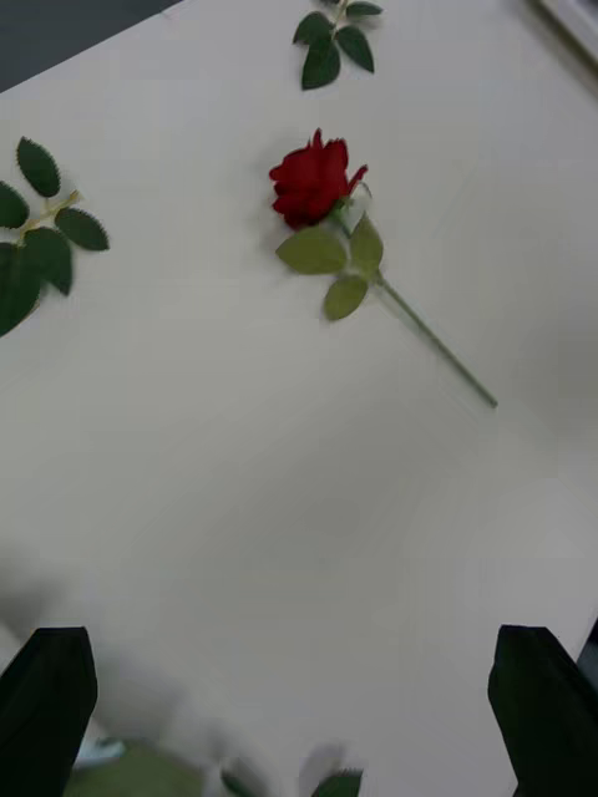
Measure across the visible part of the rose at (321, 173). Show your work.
Physical size ≈ 8.3 cm
Opposite edges: (277, 211), (347, 151)
Apparent size = √((347 − 277)² + (211 − 151)²) = 92 px
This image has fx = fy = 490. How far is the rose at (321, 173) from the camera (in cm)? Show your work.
Distance = focal length × physical size ÷ apparent size = 490 × 8.3 ÷ 92 = 44.2 cm
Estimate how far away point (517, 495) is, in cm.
48.0
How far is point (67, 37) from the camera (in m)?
0.451
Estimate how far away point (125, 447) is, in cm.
37.6
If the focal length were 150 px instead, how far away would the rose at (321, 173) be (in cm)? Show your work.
Distance = focal length × physical size ÷ apparent size = 150 × 8.3 ÷ 92 = 13.5 cm
